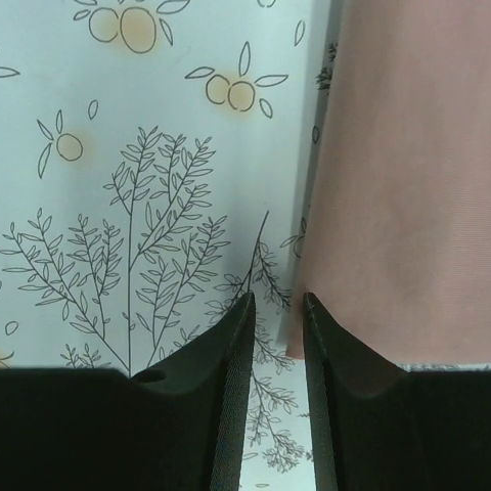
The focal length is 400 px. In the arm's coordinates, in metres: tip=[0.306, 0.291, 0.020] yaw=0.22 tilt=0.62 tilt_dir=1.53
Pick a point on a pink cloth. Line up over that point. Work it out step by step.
Pink cloth: pixel (457, 239)
Going straight down, the gripper lands at: (274, 293)
Offset right in the image: about 0.068 m
Offset up in the image: about 0.022 m
Image right, in the arm's axes = (cos(yaw), sin(yaw)) = (cos(0.22), sin(0.22)) = (0.976, 0.218)
Image up, in the arm's axes = (-sin(yaw), cos(yaw)) = (-0.218, 0.976)
Move = offset right * image right + offset up * image up = 0.068 * (0.976, 0.218) + 0.022 * (-0.218, 0.976) = (0.062, 0.036) m
Goal = tip + move = (0.306, 0.291) + (0.062, 0.036) = (0.368, 0.327) m
Length of the move = sqrt(0.062^2 + 0.036^2) = 0.072 m
Lined up to begin with (within 0.02 m)? 0.072 >= 0.02, so no
